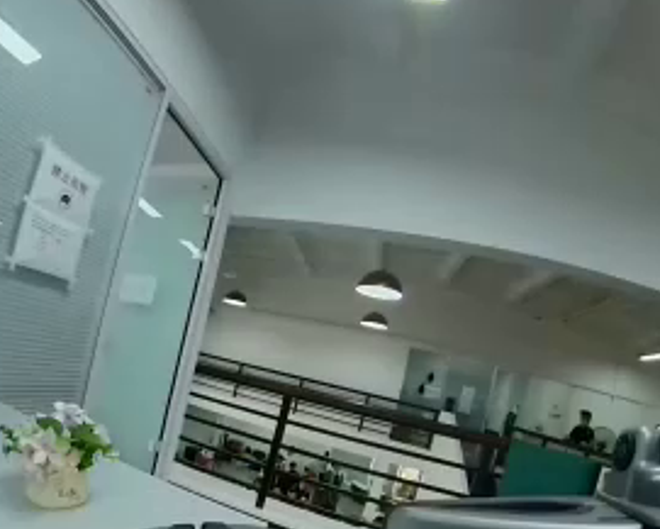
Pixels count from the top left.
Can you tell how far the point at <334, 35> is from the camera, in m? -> 2.677 m
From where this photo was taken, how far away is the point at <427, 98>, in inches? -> 115.0 in
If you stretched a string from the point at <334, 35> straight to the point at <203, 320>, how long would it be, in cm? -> 227.5 cm
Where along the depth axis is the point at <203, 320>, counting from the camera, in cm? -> 241.3 cm
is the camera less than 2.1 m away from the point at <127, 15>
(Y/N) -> Y
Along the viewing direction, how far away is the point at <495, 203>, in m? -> 2.597 m
